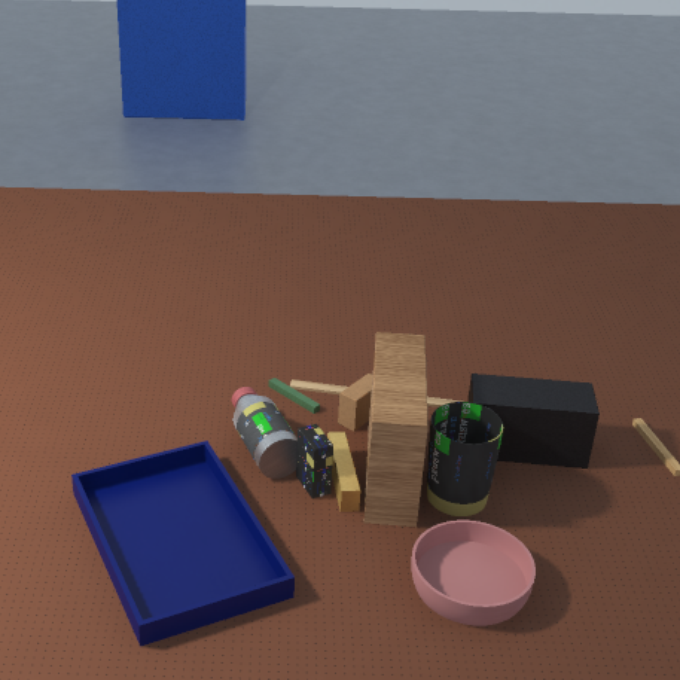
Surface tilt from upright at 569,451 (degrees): 0
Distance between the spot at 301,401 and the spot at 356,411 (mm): 80
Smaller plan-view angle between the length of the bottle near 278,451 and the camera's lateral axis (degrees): 66
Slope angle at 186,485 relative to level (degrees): 0
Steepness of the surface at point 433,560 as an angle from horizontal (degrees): 0
